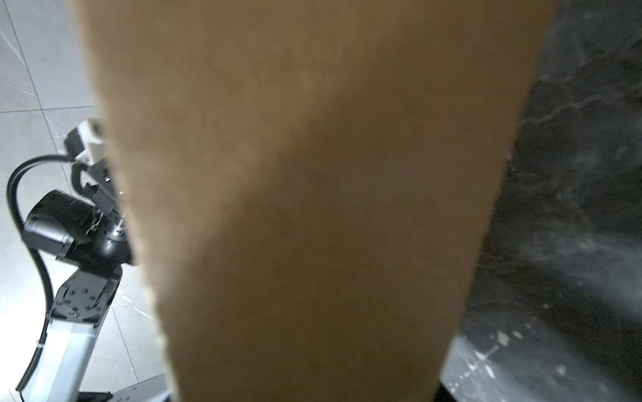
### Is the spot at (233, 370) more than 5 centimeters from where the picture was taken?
Yes

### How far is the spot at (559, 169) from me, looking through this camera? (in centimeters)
7.9

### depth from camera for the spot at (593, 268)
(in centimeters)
7.6

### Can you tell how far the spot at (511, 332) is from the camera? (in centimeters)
10.3

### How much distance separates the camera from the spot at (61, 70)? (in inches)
20.2

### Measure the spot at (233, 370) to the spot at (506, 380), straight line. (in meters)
0.112

